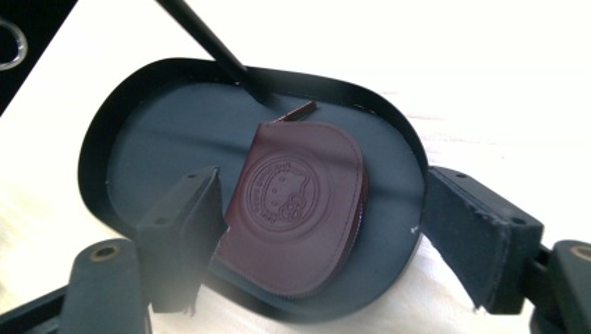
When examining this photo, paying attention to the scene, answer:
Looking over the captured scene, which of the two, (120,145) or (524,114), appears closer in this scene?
(524,114)

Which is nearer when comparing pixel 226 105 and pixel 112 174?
pixel 226 105

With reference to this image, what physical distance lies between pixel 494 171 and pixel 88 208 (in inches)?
11.58

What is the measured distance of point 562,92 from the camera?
17.7 cm

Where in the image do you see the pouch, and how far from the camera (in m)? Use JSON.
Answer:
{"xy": [300, 202], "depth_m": 0.182}

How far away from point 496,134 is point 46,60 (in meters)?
0.534

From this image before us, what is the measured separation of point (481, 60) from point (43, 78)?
0.501 metres

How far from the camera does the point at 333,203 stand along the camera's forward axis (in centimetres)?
17.5

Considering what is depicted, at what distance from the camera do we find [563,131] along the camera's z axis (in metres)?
0.170

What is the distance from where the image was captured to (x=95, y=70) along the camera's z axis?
36.2 cm

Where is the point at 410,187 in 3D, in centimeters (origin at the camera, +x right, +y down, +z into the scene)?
(7.1, 1.3, 18.7)

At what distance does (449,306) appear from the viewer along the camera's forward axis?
0.530 ft

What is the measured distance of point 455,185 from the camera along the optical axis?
0.085 m

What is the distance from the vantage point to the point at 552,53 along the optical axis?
187 mm

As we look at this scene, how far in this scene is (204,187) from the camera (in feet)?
0.286

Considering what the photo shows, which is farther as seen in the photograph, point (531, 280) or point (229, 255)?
point (229, 255)

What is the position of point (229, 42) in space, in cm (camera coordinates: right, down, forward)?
(-6.4, -12.2, 29.6)

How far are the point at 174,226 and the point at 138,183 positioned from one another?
9.21 inches

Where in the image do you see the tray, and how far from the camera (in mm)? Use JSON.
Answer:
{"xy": [160, 139], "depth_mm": 280}
